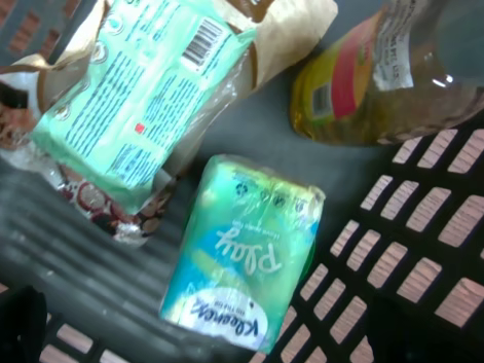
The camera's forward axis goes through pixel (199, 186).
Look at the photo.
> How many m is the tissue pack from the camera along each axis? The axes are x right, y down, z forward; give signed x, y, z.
(0.017, 0.025, 0.125)
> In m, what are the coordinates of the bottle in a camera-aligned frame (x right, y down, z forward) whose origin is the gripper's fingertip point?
(0.068, -0.076, 0.033)
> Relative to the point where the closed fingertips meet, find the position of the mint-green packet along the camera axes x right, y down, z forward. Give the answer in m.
(-0.029, -0.084, 0.095)
